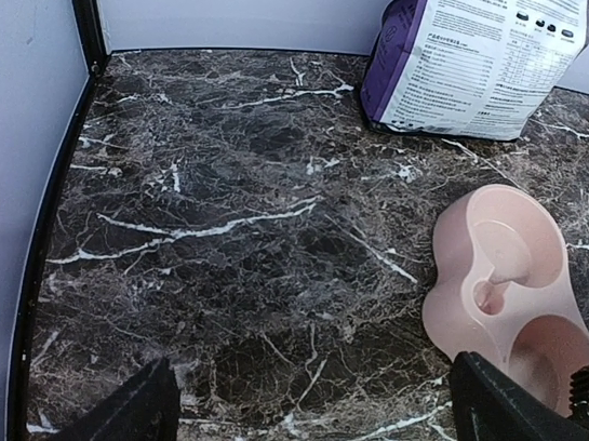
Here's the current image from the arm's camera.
Operator: Where in the image do you see a purple-and-white bag, and how far from the camera (in millimetres)?
Robot: (x=479, y=30), 346 mm
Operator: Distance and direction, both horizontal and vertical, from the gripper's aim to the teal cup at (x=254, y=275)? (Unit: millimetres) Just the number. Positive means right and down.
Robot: Not visible.
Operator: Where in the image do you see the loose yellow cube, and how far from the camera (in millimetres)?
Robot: No loose yellow cube in view.
